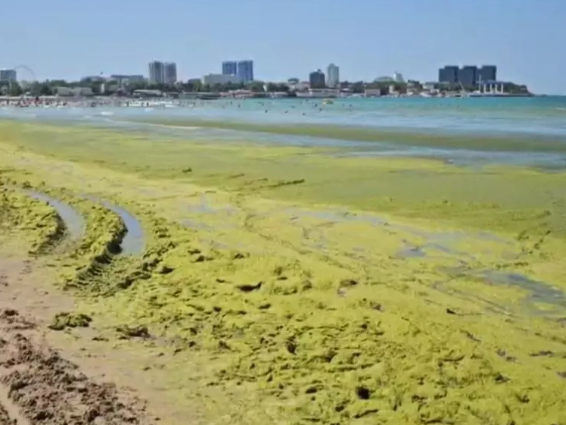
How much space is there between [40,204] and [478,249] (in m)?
8.00

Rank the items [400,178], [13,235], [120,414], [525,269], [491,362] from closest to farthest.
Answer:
[120,414] → [491,362] → [525,269] → [13,235] → [400,178]

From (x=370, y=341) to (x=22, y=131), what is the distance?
1613 inches

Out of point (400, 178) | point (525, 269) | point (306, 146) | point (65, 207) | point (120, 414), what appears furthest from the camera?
point (306, 146)

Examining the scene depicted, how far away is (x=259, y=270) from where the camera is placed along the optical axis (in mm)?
8749

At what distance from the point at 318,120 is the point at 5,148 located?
104ft

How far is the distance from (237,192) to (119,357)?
32.6ft

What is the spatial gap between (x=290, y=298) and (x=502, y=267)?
3.13 metres

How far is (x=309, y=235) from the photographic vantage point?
11189mm

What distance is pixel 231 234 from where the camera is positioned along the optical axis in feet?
36.9

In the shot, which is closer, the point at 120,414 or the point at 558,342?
the point at 120,414

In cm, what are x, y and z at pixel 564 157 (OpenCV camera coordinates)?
(886, -173, 2368)

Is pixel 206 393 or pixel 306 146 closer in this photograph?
pixel 206 393

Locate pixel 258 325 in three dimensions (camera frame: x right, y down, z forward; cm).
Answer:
(-23, 105, 687)

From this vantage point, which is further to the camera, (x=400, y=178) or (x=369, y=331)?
(x=400, y=178)

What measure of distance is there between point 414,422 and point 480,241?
6290 mm

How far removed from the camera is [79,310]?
23.9 ft

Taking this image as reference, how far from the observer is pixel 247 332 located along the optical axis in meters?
6.68

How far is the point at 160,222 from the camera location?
12160 millimetres

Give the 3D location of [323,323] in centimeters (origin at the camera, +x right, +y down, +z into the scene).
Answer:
(37, 103, 684)

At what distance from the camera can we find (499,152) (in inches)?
1018

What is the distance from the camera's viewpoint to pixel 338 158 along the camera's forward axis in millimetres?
23573

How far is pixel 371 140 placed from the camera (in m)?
32.6
